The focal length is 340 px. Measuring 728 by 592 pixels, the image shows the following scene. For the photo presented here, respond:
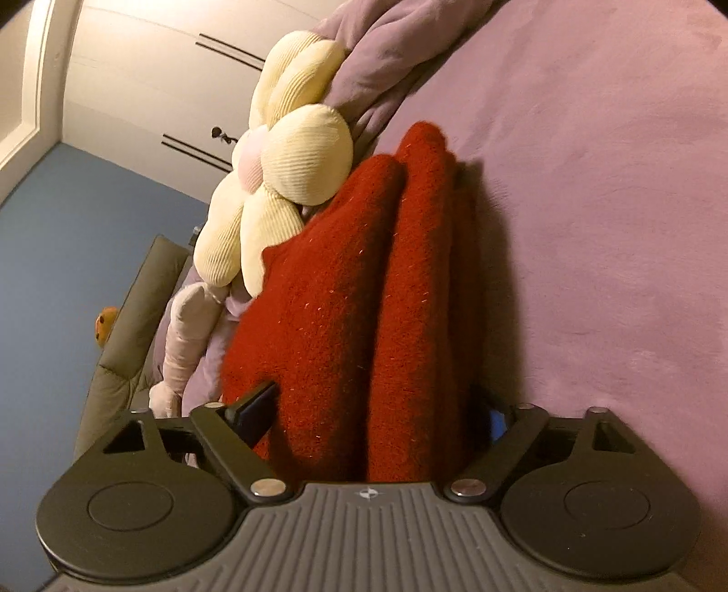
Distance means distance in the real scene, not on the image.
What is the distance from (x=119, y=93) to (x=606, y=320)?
2.599m

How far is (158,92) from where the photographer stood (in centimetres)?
150.7

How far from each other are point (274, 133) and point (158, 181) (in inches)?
92.22

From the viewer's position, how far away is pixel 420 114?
311 mm

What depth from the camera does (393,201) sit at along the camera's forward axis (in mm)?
148

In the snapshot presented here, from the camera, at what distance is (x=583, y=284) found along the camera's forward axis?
4.18 inches

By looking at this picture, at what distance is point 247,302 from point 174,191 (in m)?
2.129

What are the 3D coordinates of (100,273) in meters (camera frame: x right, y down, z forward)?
(-1.668, -0.203, 1.610)

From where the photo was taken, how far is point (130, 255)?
1.780 metres

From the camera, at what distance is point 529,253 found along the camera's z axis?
13.5 centimetres

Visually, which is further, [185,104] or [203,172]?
[203,172]

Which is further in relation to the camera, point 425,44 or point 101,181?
point 101,181

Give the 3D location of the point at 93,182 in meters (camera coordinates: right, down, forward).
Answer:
(-2.009, -0.900, 1.723)

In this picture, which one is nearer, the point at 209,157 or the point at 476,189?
the point at 476,189

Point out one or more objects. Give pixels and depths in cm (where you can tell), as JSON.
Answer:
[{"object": "garment", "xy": [364, 283]}, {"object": "headboard", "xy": [137, 314], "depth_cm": 144.7}]

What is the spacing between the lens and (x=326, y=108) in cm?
37.9

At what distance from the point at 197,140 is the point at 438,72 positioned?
2.158 m

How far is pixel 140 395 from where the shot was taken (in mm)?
1324
